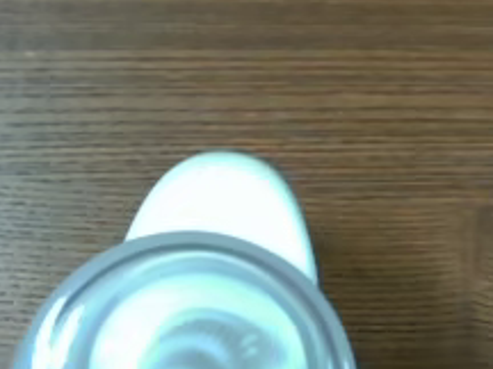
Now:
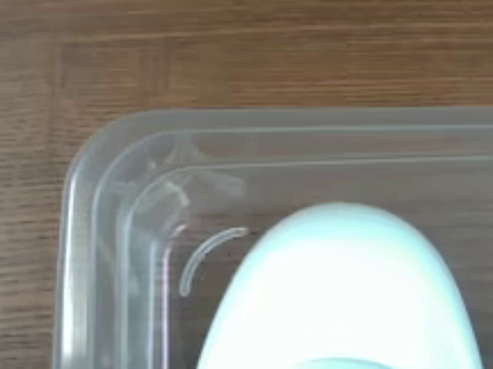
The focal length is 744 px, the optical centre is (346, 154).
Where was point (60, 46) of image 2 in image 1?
[473, 209]
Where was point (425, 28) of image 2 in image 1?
out of view
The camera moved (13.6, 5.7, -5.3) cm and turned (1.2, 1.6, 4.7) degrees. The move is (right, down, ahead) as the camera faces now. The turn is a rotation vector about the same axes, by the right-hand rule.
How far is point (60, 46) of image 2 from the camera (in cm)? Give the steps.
Same point in image 1: (473, 209)
Lens distortion: small
With the camera's turn undone = (473, 209) rotated by (-1.2, -1.6, -4.7) degrees = (457, 215)
Parallax in x = 457 - 60 = 397 px
Pixels from centre = 457 - 346 = 111 px
Depth = (focal length * move right - pixels from centre * move ahead) / parallax = (744 * 13.6 - 111 * (-5.3)) / 397 = (10118.4 - (-588.3)) / 397 = 10706.7 / 397 = 27.0 cm
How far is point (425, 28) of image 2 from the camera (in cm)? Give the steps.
Same point in image 1: out of view, so can't triangulate
Depth by eye ~ 29.0 cm
